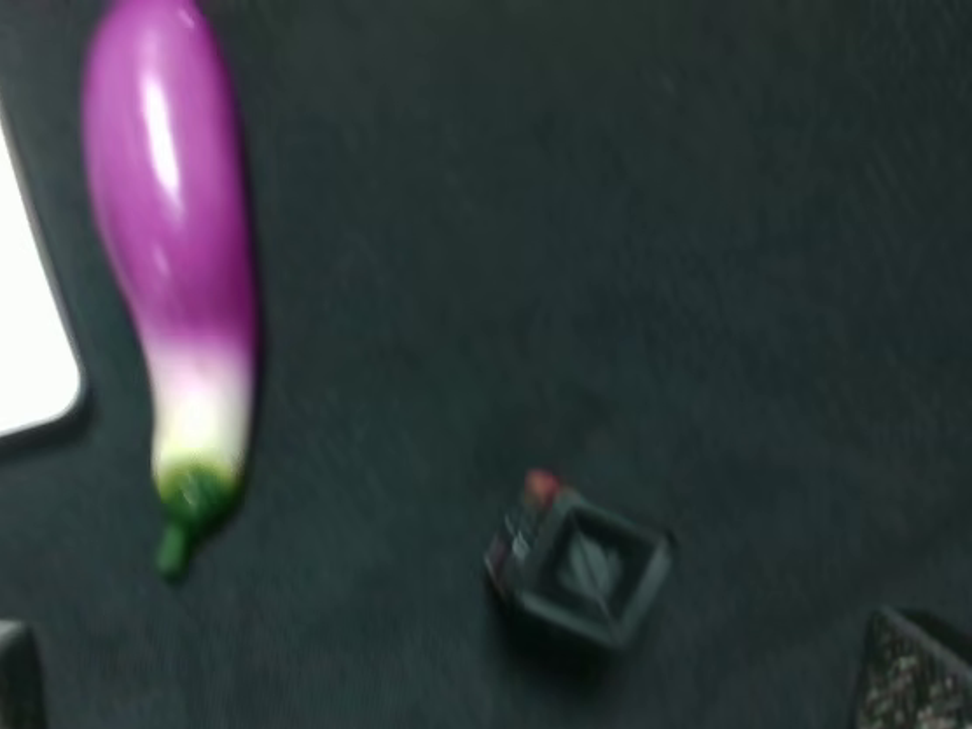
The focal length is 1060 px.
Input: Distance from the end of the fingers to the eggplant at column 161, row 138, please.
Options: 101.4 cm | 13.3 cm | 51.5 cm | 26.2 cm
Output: 26.2 cm
